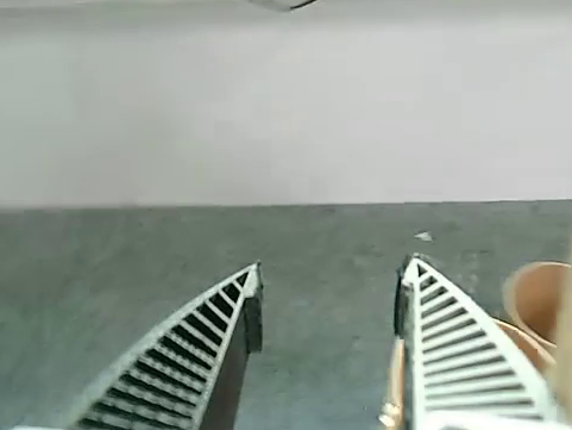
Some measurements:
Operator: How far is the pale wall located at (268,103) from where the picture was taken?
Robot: 519mm
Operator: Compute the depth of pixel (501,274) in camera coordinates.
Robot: 522mm
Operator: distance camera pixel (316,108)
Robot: 521mm
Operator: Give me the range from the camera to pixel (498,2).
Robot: 437mm
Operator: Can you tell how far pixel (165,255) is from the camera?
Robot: 577mm
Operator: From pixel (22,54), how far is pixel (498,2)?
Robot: 426mm
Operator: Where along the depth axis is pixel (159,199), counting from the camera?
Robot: 615mm
